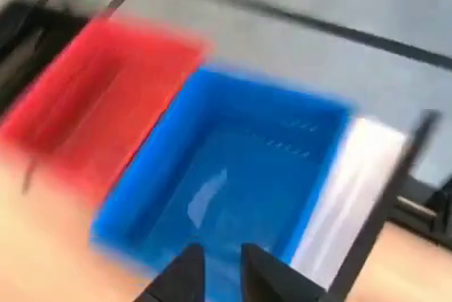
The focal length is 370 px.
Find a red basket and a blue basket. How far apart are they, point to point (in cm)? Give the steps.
Red basket: at (78, 124), depth ≈ 32.8 cm
Blue basket: at (218, 188), depth ≈ 28.8 cm
Offset in the image plane ≈ 13.2 cm
Depth offset = 32.8 - 28.8 = 4.0 cm
Distance = sqrt(offset in the image plane^2 + depth offset^2) = sqrt(13.2^2 + 4.0^2) = 13.8 cm
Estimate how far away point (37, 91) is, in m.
0.294
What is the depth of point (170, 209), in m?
0.284
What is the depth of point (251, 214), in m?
0.274
